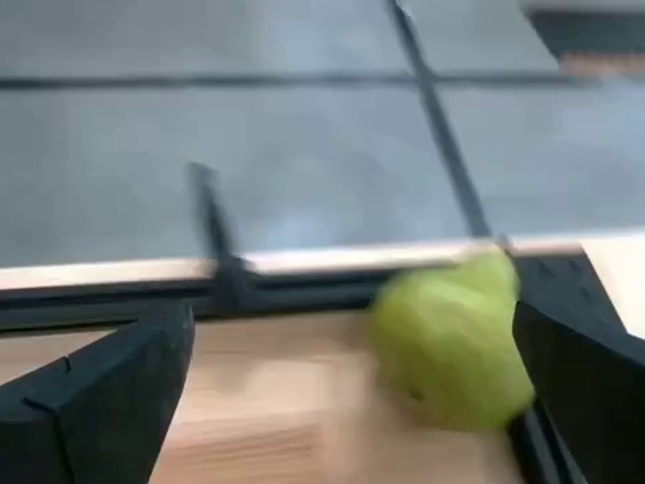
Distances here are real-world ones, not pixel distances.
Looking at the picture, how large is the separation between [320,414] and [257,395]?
0.114ft

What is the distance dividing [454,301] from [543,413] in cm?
8.1

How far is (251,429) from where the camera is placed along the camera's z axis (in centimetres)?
22.1

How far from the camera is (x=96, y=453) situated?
6.7cm

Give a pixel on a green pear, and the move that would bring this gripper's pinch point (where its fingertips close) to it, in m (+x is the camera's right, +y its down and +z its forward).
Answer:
(456, 340), offset (0.049, 0.025, 0.083)

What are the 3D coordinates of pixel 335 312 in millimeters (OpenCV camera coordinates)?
(8, 42, 260)

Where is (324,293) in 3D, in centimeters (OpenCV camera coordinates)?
(0.1, 3.1, 25.9)

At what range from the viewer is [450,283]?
8.36 inches

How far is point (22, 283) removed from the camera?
0.817 feet

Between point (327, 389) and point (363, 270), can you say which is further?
point (363, 270)

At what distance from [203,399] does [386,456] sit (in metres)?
0.098

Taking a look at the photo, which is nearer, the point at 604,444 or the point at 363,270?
the point at 604,444

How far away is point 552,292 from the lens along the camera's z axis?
9.81 inches

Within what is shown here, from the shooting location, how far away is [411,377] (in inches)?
8.02

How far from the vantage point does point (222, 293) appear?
0.256 meters

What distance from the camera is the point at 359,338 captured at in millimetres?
253

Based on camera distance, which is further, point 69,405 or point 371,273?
point 371,273

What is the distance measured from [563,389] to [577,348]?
0.010m
